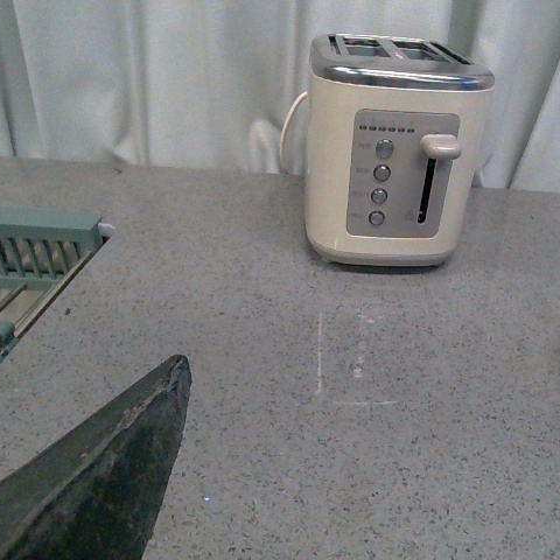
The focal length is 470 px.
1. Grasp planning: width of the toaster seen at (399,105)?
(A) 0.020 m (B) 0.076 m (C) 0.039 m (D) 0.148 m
D
